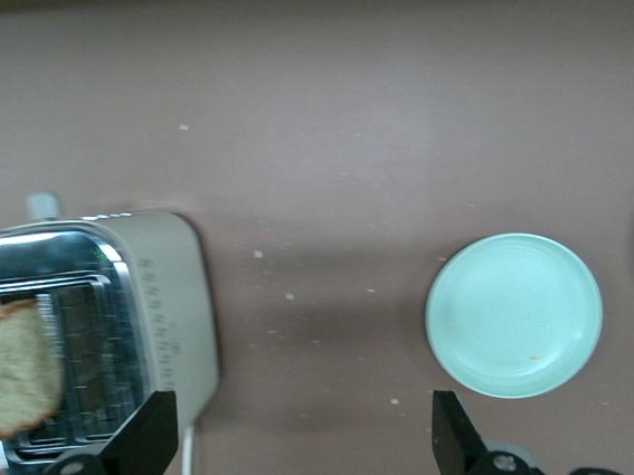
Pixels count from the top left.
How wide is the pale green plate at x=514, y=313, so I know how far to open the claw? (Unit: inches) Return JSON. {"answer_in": 8.0}
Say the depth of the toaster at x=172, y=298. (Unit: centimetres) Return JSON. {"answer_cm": 43.7}
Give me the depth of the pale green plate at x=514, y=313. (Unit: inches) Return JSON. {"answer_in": 20.4}
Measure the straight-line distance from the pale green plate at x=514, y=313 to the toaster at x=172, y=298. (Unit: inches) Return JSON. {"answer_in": 15.4}
